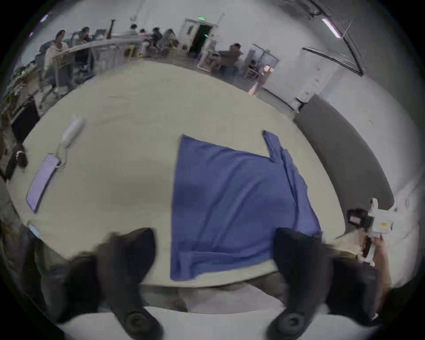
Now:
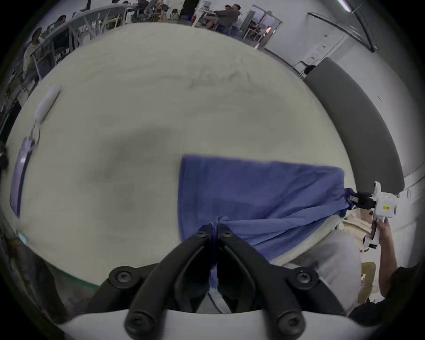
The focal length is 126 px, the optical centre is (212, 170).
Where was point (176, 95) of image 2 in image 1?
[170, 153]
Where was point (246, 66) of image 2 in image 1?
[231, 119]
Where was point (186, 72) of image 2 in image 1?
[179, 132]
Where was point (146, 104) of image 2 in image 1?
[150, 159]
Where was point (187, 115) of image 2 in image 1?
[176, 170]
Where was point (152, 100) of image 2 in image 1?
[154, 156]
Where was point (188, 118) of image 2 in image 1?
[177, 173]
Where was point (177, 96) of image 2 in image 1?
[171, 155]
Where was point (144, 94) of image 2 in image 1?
[149, 151]
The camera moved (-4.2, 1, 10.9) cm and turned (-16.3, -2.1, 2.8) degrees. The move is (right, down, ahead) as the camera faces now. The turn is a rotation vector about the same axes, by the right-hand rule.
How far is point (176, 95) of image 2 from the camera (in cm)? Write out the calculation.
Same point in image 1: (170, 153)
Lens distortion: too large to triangulate
Depth ≈ 20.8 cm
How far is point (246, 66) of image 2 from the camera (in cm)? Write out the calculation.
Same point in image 1: (231, 119)
Lens distortion: too large to triangulate
Depth ≈ 39.7 cm
